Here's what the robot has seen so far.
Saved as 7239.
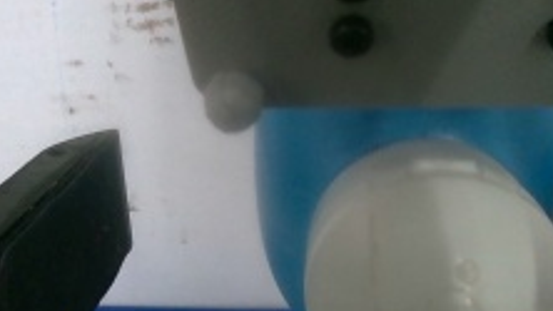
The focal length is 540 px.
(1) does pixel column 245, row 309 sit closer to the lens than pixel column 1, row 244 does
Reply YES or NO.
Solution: NO.
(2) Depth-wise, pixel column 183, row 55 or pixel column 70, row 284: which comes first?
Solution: Pixel column 70, row 284.
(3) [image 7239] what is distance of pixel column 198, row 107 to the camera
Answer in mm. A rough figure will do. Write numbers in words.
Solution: Three hundred fifty-one millimetres.
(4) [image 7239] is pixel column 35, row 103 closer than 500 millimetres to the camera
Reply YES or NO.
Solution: YES.
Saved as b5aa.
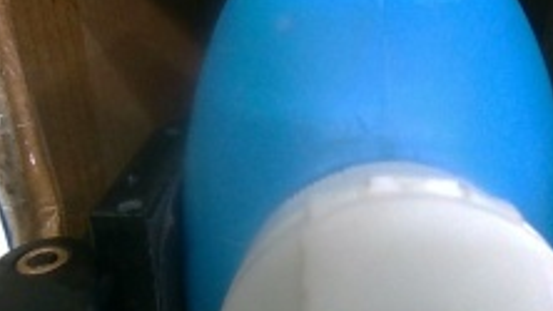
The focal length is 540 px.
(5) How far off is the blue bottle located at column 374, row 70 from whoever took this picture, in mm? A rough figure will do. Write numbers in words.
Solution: Seventy-one millimetres.
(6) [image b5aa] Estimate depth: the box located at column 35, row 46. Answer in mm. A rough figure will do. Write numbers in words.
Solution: Eighty-three millimetres.
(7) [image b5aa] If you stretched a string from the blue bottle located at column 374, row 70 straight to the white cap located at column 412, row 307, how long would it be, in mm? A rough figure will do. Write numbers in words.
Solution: Thirty-two millimetres.
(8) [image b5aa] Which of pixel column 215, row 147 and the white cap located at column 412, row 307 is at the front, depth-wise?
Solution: The white cap located at column 412, row 307.
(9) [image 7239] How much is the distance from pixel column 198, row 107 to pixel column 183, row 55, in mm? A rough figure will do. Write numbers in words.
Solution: Thirty-five millimetres.
